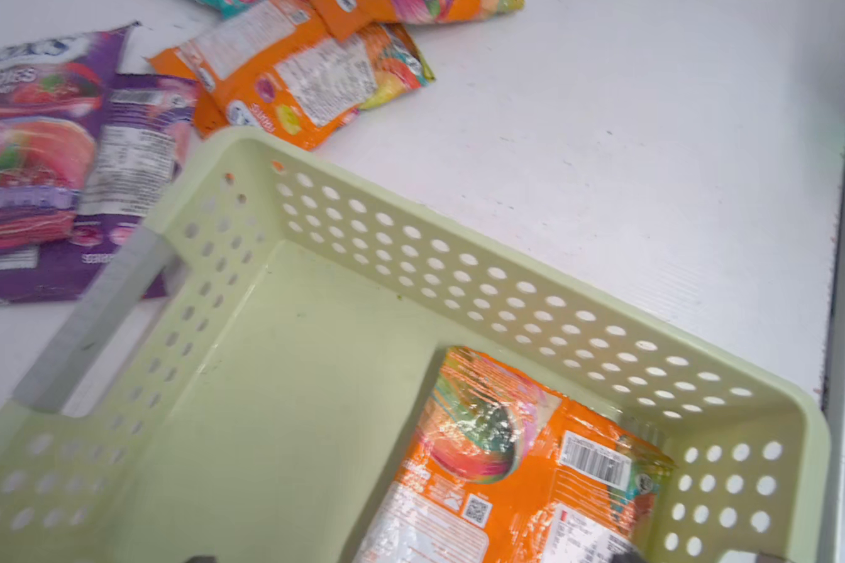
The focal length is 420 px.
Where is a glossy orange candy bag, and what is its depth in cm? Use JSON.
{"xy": [287, 80], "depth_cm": 28.7}
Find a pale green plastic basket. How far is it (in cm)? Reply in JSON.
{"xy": [232, 454], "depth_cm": 23.8}
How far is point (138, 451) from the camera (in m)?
0.233
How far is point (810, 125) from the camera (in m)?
0.334
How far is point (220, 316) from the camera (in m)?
0.256
